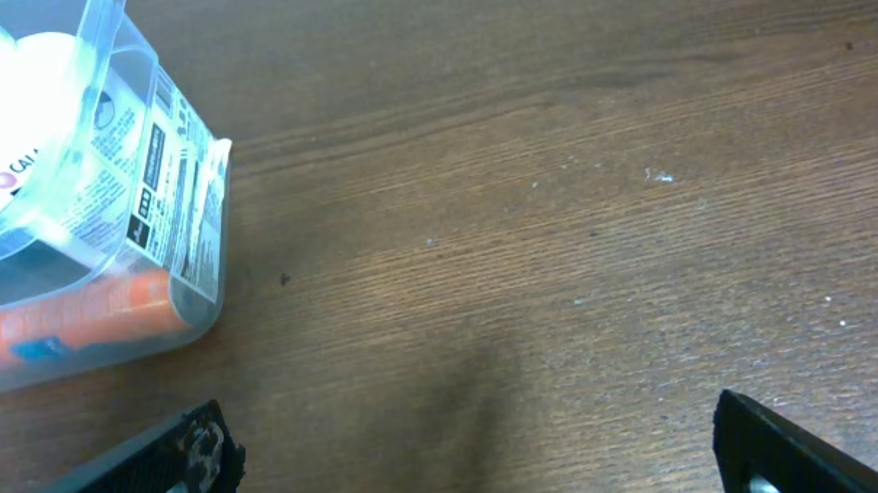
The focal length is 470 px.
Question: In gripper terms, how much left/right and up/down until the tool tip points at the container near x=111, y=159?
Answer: 0.110 meters left, 0.036 meters up

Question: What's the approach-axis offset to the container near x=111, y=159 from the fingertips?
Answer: 0.077 meters

